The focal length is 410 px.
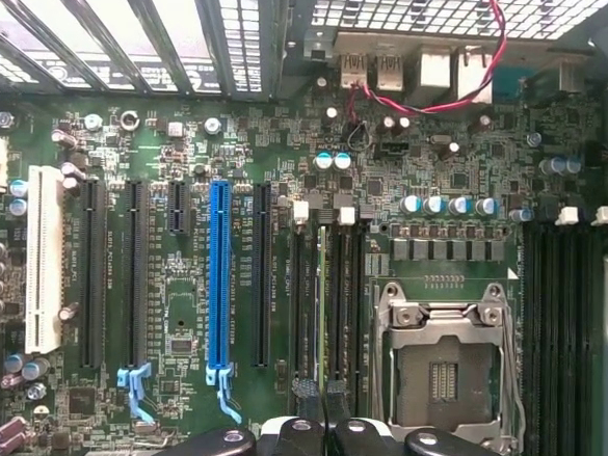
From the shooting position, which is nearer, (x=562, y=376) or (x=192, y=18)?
(x=192, y=18)

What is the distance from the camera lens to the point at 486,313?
209 mm

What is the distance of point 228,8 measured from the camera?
0.13 meters

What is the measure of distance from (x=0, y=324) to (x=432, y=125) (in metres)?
0.24

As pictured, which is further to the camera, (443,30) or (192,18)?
(443,30)

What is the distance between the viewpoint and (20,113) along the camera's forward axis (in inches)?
7.80

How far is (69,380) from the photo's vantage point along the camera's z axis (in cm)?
19.5

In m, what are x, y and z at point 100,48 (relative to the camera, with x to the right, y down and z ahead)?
(-0.079, -0.070, 0.159)

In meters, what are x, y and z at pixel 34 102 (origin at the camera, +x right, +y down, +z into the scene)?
(-0.132, -0.062, 0.199)

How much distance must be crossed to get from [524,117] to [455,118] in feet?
0.13

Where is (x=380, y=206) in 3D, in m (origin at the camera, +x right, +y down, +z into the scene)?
(0.040, -0.011, 0.213)

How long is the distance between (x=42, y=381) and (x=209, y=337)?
85mm

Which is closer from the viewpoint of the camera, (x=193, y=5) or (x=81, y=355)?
(x=193, y=5)

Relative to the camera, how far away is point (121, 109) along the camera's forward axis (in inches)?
8.00

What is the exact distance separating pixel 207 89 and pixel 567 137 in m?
0.19

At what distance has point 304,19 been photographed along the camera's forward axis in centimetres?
16.8

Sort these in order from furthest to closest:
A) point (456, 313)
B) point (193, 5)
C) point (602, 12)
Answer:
point (456, 313)
point (602, 12)
point (193, 5)

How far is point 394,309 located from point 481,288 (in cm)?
5.0

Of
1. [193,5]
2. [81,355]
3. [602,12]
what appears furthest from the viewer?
[81,355]

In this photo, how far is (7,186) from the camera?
0.643 feet

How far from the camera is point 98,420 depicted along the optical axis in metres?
0.20

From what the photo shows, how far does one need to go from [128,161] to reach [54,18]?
0.08 metres

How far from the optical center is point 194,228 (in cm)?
20.4
